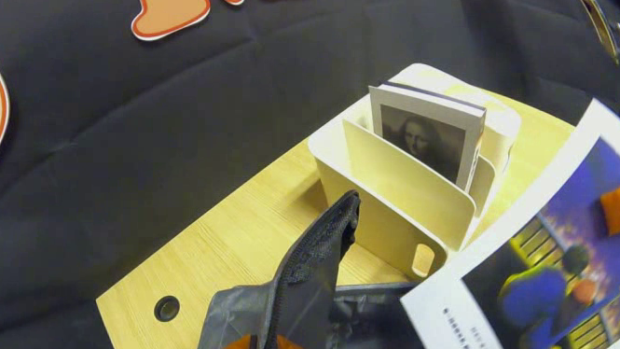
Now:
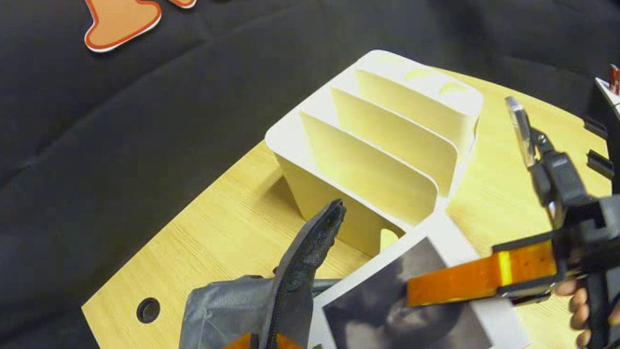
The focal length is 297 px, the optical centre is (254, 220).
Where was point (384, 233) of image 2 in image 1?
[420, 248]
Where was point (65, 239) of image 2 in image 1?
[89, 229]
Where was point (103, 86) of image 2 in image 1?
[145, 75]
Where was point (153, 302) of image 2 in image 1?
[172, 301]
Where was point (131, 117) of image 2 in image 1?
[171, 110]
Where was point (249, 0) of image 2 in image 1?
[295, 2]
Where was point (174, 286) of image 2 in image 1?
[197, 286]
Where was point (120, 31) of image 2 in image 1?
[168, 21]
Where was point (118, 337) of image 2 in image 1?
[132, 333]
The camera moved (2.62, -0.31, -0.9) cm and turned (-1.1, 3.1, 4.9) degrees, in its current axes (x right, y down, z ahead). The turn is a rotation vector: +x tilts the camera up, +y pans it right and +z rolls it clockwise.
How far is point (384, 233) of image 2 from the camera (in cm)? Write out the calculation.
Match in image 1: (420, 248)
Lens distortion: too large to triangulate
Depth ≈ 34.8 cm
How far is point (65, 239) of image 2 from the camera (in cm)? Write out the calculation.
Match in image 1: (89, 229)
Lens distortion: too large to triangulate
Depth ≈ 44.1 cm
